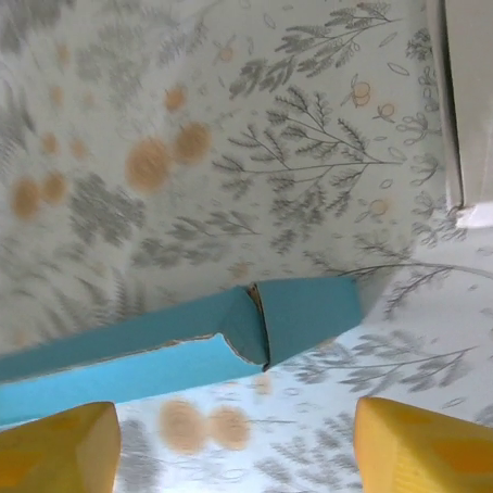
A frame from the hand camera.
> How far in the gripper's pointing direction does the box near x=227, y=336 lie beyond the fingertips? [inches]
Projected onto the approach axis, the distance from the fingertips to the box near x=227, y=336 comes to 1.2 in.
> Please report the left/right offset of the box near x=227, y=336 from the gripper. [inches]
I need to move sideways to line up with the box near x=227, y=336, and the move is 0.1 in to the left.
> How far is the box near x=227, y=336 displaced vertically from the end effector's aim, in the end effector frame? [inches]
The TCP, moving up or down in the tool frame to center on the box near x=227, y=336, needs to go 0.1 in up.
